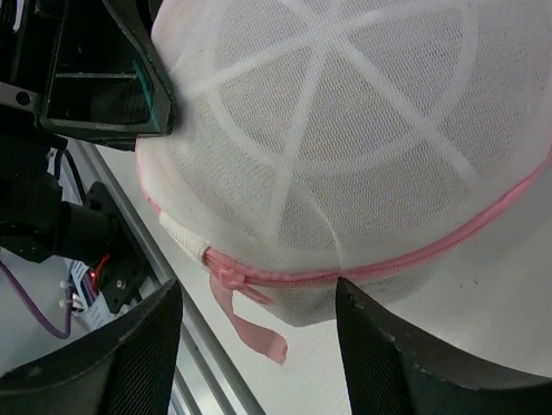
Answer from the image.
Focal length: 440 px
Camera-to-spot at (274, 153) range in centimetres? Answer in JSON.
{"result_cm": 14.4}

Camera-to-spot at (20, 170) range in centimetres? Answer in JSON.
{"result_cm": 32.3}

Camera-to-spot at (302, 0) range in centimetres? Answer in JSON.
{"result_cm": 14.4}

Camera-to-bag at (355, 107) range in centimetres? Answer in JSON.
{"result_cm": 13.7}

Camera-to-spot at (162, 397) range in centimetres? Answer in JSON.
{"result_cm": 11.6}

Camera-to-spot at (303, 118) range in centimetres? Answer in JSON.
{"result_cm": 14.0}

